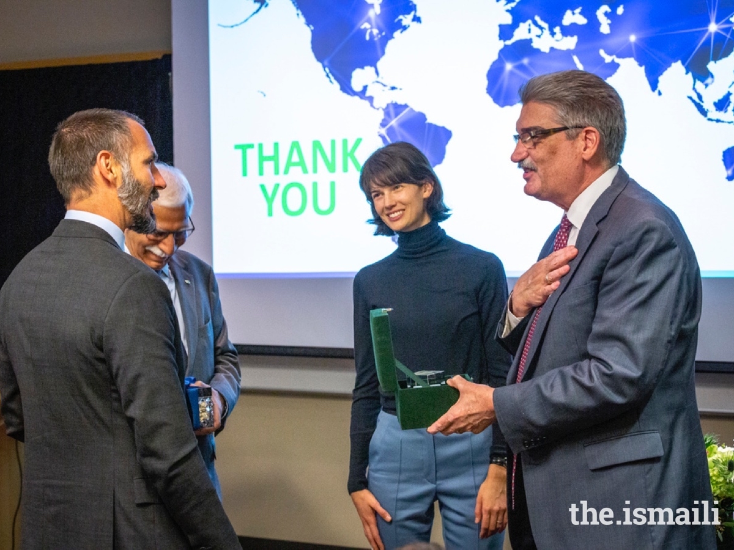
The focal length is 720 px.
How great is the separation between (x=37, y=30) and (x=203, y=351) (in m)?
2.76

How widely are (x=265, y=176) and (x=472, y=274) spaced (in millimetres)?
1504

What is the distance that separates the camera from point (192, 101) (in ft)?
11.0

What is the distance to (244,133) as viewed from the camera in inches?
129

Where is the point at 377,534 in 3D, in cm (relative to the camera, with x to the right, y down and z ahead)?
(3, 73, 200)

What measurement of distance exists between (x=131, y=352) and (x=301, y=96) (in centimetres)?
207

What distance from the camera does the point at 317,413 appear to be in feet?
11.5

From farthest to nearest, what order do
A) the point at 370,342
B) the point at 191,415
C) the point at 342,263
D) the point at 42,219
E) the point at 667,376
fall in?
1. the point at 42,219
2. the point at 342,263
3. the point at 370,342
4. the point at 191,415
5. the point at 667,376

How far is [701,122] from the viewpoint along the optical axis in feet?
8.75

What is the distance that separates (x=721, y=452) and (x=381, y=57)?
205cm

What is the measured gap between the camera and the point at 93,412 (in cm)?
141

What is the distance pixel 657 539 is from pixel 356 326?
102 cm

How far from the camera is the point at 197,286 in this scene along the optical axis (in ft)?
7.37

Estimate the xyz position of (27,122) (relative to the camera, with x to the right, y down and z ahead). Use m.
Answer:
(-1.85, -0.83, 3.88)

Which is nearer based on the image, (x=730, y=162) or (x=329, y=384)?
(x=730, y=162)

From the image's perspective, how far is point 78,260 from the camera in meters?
1.43

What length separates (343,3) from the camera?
3.12 metres

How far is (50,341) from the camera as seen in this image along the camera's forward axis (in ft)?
4.63

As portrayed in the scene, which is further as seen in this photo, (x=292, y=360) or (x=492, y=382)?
(x=292, y=360)

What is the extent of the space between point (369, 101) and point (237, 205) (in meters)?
0.77

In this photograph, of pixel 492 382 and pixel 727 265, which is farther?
pixel 727 265

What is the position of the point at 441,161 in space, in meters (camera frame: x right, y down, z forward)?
(0.31, -0.48, 3.01)

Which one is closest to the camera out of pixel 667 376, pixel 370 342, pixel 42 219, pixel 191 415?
pixel 667 376
